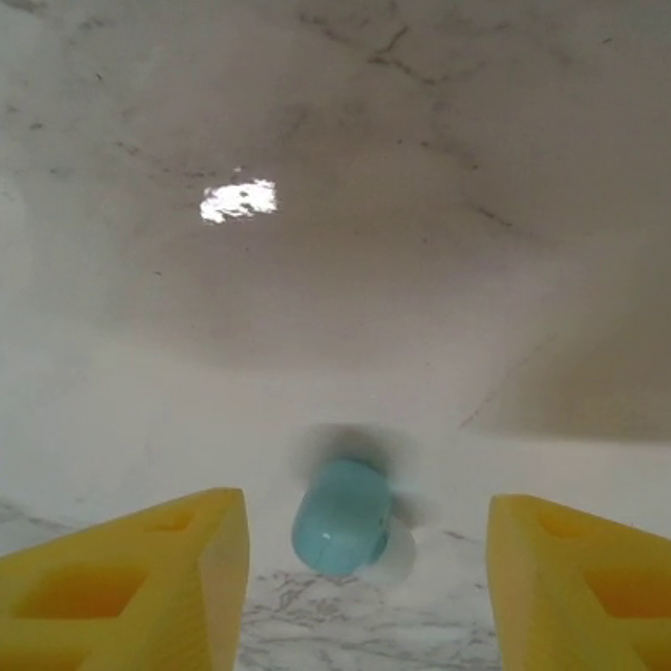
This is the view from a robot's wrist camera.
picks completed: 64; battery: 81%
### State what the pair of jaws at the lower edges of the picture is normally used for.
Gripping and picking up objects

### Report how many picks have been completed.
64 picks have been completed.

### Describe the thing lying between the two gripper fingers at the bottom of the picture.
It is a small, rounded, glossy teal object.

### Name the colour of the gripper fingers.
Yellow

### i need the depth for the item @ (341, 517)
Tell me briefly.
Roughly 10.6 cm.

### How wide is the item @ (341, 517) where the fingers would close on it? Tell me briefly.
Something like 1.5 cm.

